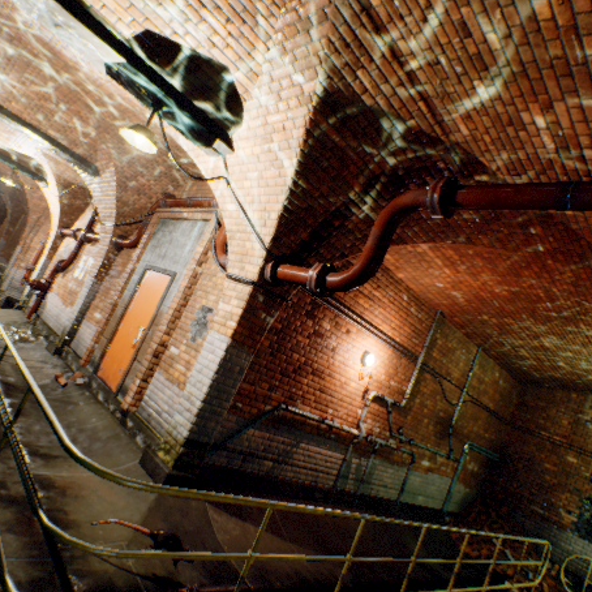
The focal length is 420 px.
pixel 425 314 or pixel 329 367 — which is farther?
pixel 425 314

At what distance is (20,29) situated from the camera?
4.99 meters

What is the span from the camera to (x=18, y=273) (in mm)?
15505

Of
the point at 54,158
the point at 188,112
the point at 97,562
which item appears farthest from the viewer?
the point at 54,158

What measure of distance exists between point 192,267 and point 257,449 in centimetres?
284

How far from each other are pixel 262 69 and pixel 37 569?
4656mm

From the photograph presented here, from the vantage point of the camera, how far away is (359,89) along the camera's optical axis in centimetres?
366

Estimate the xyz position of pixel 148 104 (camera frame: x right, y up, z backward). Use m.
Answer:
(-1.71, 2.20, -4.61)

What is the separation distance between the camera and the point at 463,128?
3.85 metres

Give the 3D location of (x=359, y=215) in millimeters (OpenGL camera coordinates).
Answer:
(729, 960, -5061)

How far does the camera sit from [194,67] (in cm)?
401

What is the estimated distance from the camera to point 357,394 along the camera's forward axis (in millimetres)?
7315

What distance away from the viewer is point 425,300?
826cm

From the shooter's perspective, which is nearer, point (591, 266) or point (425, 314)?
point (591, 266)

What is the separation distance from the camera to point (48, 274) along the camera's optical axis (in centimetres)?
1139

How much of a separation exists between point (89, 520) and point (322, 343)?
3.82 metres

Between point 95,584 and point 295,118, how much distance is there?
4325 mm

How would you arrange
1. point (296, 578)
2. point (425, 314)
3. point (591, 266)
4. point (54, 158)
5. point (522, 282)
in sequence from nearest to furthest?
1. point (296, 578)
2. point (591, 266)
3. point (522, 282)
4. point (425, 314)
5. point (54, 158)

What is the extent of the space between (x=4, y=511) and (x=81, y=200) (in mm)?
10551

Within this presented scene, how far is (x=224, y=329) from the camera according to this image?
5114 millimetres

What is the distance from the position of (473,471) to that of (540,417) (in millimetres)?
2380

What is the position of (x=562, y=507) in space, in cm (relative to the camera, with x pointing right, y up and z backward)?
(634, -509, -1086)

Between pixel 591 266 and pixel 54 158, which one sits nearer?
pixel 591 266
